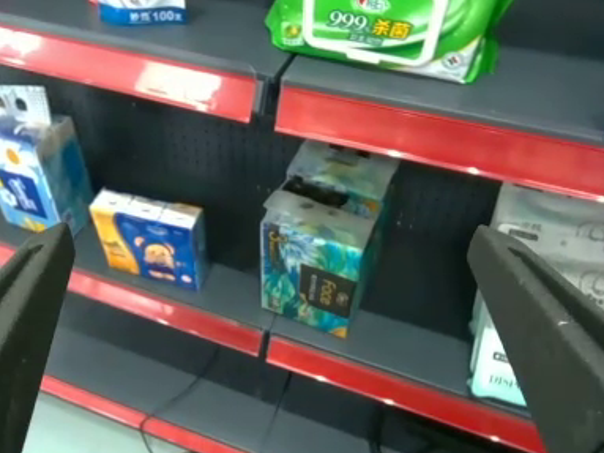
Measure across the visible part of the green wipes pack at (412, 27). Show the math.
True span ≈ 19.7 cm
Endpoints: (267, 27), (494, 27)
Span in the image = 494 - 267 = 227 px
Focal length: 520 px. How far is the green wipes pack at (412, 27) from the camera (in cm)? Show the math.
Depth = focal length · true span / span in the image = 520 · 19.7 / 227 = 45.1 cm
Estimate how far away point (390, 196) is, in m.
0.721
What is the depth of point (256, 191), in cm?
92.6
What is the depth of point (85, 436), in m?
1.167
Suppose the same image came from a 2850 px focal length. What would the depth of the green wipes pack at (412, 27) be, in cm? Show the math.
Depth = focal length · true span / span in the image = 2850 · 19.7 / 227 = 247.3 cm
